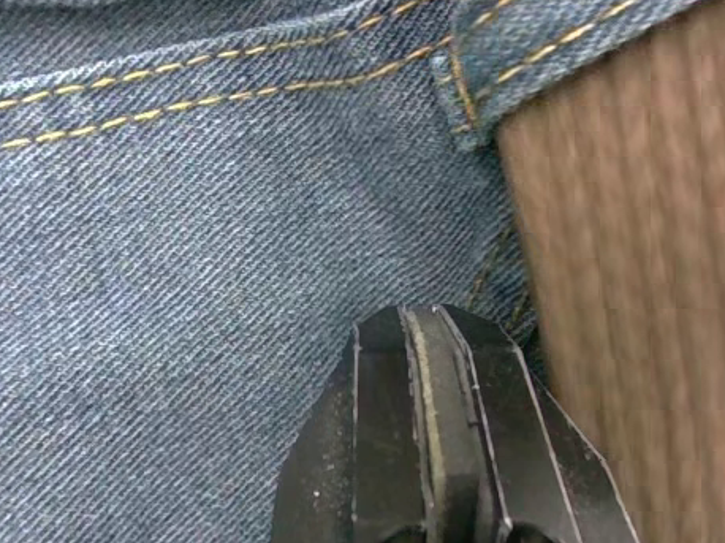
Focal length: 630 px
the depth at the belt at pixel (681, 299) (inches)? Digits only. 2.9
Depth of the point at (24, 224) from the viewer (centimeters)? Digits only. 9.0
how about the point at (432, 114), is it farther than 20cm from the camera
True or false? false
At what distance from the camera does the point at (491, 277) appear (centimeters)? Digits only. 9.6
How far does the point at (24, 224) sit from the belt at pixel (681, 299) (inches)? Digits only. 3.4
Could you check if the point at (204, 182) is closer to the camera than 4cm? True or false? false
